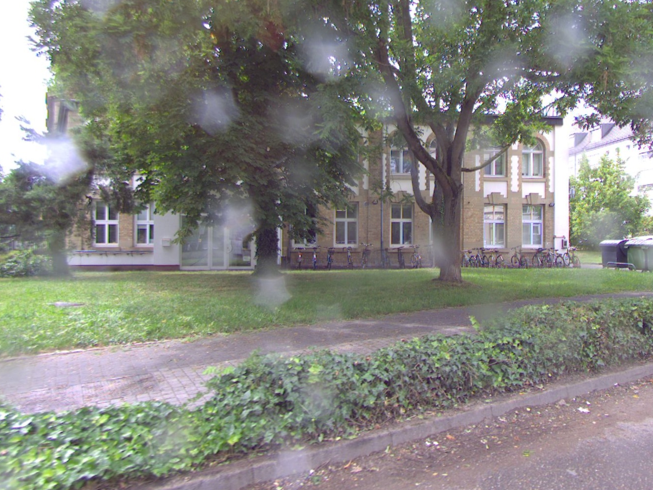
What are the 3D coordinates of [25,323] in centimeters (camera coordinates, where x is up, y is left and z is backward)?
(-109, 437, -753)

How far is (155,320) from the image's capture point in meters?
7.43

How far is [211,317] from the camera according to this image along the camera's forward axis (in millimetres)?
7735

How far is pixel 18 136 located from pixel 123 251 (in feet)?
20.2

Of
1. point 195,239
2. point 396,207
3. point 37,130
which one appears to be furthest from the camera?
point 396,207

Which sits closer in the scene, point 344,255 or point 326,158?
point 326,158

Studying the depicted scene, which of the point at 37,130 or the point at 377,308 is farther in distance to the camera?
the point at 37,130

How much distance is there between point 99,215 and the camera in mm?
30539

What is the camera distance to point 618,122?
6365mm

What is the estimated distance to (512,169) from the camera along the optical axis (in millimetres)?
24953

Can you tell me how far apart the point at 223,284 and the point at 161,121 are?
4806mm

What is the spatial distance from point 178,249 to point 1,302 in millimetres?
12556

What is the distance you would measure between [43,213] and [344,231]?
510 inches

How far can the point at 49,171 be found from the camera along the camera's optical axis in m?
17.8

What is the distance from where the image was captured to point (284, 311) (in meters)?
8.20

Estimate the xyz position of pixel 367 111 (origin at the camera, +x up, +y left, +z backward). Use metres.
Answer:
(1.38, -0.45, -5.18)

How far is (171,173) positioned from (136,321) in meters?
5.73

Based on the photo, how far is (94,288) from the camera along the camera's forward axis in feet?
42.6

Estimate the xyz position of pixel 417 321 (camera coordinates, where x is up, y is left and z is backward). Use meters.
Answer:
(-1.13, -1.40, -7.34)

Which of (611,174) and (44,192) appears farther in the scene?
(611,174)

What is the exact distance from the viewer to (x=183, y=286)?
1302 centimetres

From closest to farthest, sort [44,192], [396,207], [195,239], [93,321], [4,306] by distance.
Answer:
[93,321], [4,306], [44,192], [195,239], [396,207]

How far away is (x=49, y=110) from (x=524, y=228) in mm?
54852
